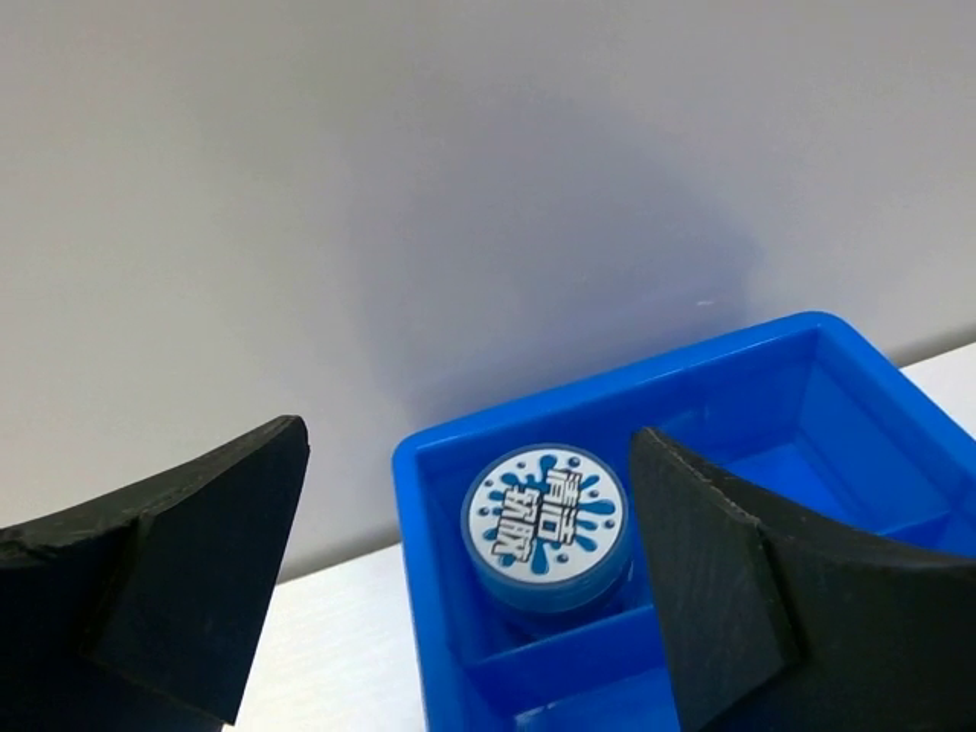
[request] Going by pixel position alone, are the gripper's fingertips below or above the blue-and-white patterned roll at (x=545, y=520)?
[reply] Above
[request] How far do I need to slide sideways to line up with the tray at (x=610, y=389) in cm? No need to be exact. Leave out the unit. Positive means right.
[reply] 6
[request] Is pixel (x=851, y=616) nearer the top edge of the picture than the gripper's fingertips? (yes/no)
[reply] No
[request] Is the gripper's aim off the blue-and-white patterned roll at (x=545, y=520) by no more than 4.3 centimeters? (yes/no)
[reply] No
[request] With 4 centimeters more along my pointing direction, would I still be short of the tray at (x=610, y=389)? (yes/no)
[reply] Yes
